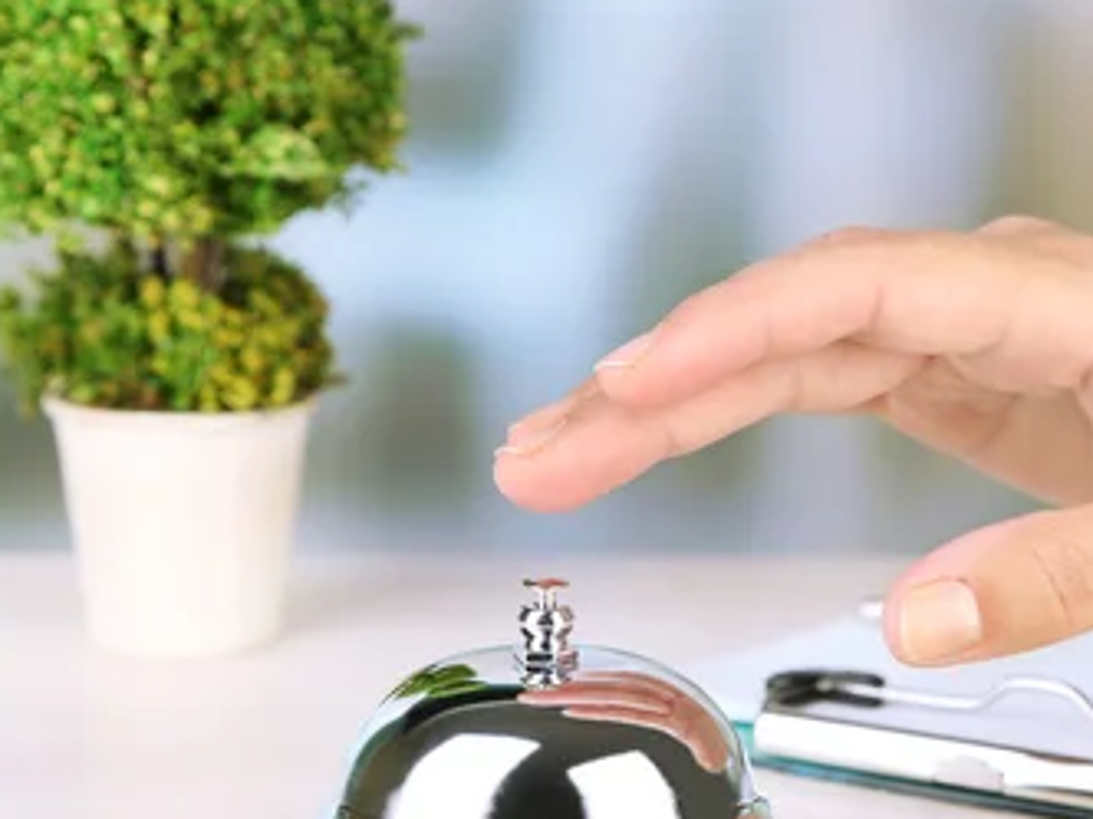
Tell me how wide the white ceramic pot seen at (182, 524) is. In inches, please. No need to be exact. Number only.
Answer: 2
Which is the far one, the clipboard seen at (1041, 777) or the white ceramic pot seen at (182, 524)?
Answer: white ceramic pot
